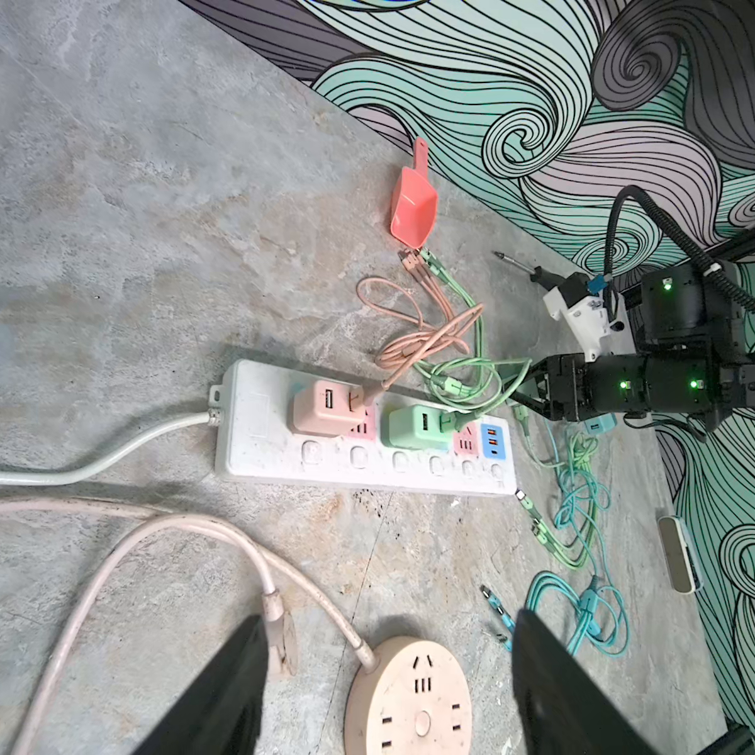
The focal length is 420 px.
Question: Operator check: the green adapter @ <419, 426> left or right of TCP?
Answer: right

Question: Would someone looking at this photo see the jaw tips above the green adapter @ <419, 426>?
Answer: no

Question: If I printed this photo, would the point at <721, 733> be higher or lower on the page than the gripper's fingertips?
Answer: lower

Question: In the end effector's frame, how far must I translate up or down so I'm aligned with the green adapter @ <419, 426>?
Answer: 3.3 inches down

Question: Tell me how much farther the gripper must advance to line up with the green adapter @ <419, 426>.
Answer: 8.6 inches

